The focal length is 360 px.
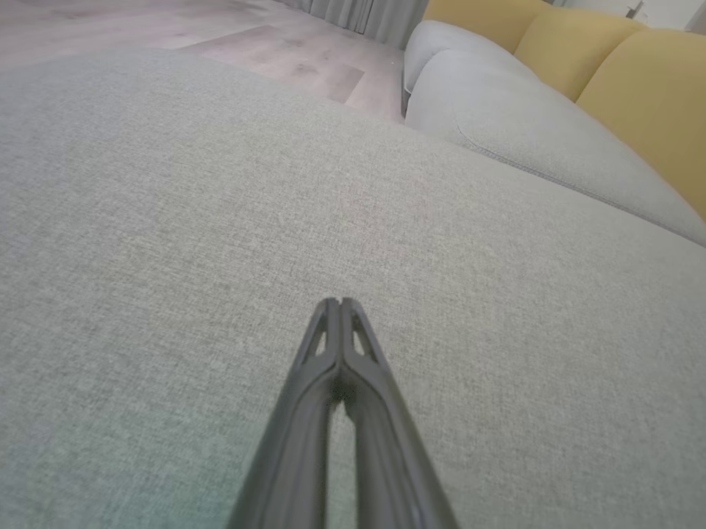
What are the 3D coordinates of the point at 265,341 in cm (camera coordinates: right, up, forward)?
(-3.5, -3.1, 14.1)

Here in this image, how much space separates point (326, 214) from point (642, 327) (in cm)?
20.8

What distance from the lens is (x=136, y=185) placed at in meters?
0.182

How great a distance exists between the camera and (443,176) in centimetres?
30.0

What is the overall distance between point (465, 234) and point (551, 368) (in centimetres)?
9.7

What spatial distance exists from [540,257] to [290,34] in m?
2.597

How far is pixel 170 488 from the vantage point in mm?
100

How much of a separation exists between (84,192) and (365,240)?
14.4 cm

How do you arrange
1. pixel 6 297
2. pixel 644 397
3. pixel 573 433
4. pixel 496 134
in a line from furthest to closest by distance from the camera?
pixel 496 134
pixel 644 397
pixel 573 433
pixel 6 297

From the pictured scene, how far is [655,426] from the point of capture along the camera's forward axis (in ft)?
0.561

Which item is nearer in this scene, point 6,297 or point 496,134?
point 6,297

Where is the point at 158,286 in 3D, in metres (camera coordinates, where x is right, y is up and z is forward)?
(-0.081, -0.009, 0.145)

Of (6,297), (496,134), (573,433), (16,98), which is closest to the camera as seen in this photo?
(6,297)

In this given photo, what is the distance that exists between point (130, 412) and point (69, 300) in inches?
2.09

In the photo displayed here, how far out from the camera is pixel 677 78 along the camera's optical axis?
38.64 inches

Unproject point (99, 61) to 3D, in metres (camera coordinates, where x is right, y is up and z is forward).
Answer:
(-0.221, 0.178, 0.302)

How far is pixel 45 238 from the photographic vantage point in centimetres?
14.5

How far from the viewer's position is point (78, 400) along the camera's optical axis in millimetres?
108

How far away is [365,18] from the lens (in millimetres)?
3114

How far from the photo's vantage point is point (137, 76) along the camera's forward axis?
29.0cm

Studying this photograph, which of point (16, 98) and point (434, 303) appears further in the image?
point (16, 98)

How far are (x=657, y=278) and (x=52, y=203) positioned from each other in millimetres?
394
